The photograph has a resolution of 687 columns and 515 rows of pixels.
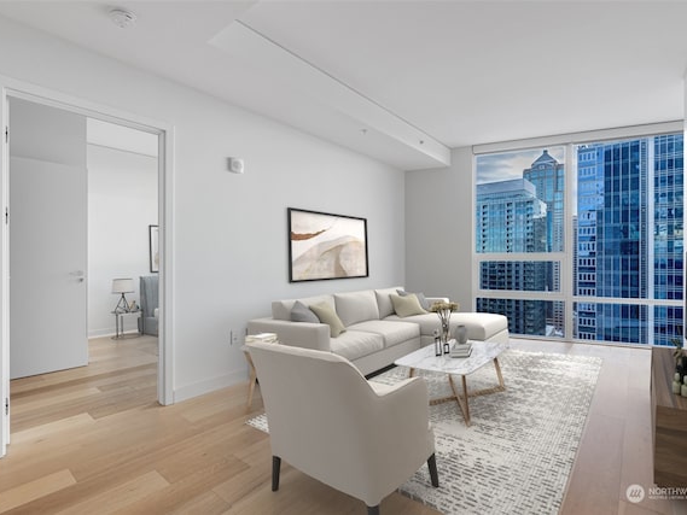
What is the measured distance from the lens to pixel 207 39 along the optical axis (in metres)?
2.75

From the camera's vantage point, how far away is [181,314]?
3418mm

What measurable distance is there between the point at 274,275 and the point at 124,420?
6.31 feet

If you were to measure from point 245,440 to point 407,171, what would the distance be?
5291 mm

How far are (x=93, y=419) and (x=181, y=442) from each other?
0.87 m

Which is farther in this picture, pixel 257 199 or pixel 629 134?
pixel 629 134

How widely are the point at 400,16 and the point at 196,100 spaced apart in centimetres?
181

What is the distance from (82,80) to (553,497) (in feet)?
12.2

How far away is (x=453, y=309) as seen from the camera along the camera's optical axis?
3.93 meters

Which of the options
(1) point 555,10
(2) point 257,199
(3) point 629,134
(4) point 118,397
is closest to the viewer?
(1) point 555,10

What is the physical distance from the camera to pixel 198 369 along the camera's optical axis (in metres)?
3.54

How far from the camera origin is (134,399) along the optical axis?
3.40 metres

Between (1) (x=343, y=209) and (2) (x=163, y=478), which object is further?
(1) (x=343, y=209)

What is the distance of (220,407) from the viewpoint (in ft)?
10.6

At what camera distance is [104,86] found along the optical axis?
2929mm

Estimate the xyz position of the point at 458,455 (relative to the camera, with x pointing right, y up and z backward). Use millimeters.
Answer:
(656, -1138, -2449)

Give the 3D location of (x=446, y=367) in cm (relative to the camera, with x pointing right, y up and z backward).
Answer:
(73, -79, -304)

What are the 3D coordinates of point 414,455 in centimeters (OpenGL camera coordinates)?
(32, -90, -193)

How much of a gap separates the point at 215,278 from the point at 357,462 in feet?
7.95

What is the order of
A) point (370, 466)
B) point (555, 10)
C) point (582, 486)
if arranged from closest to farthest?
point (370, 466) < point (582, 486) < point (555, 10)

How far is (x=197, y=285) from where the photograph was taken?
3.55 m

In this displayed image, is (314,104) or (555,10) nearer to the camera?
(555,10)

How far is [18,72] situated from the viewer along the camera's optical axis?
250cm
